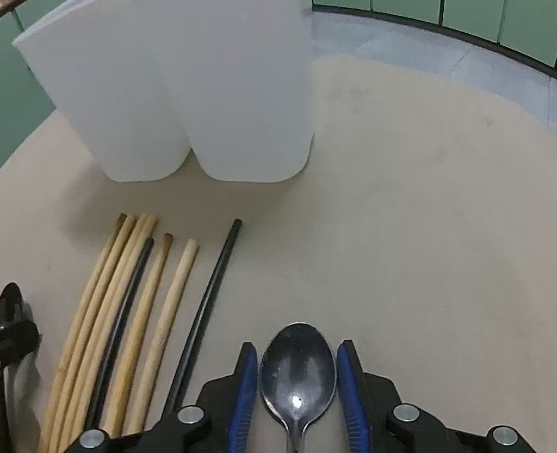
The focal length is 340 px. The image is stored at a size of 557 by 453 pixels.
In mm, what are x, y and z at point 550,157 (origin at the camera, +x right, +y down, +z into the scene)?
(180, -53, 166)

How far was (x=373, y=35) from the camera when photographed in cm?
158.8

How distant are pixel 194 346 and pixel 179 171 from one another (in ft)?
0.36

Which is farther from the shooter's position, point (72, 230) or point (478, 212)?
point (72, 230)

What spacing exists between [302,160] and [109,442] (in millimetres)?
144

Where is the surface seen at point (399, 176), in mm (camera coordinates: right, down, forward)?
(63, -28, 168)

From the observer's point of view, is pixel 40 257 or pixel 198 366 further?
pixel 40 257

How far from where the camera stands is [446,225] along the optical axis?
145 millimetres

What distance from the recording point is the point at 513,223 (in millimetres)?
140

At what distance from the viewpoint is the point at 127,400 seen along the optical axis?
115 mm

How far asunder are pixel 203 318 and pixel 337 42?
1.75 meters

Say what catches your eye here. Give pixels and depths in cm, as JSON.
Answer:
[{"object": "metal spoon", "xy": [297, 374], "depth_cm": 11.1}]

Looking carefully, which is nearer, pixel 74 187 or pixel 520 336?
pixel 520 336

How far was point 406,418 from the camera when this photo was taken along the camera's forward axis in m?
0.07

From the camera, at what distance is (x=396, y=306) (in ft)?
0.41

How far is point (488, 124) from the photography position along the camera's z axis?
19.0 centimetres

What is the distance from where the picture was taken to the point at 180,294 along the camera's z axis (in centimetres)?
14.2

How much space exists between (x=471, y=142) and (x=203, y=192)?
0.16m
